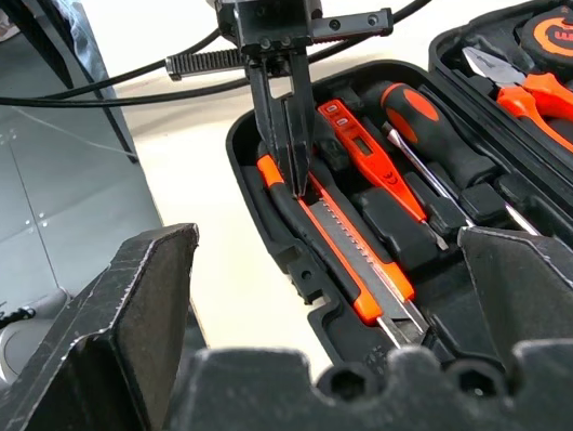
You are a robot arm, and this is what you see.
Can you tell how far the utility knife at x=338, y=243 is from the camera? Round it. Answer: approximately 22 centimeters
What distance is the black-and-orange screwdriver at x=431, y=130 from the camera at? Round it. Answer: approximately 25 centimeters
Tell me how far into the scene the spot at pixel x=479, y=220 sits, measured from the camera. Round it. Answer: approximately 21 centimeters
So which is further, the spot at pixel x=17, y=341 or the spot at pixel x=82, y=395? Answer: the spot at pixel x=17, y=341
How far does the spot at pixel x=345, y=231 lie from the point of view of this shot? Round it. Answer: approximately 22 centimeters
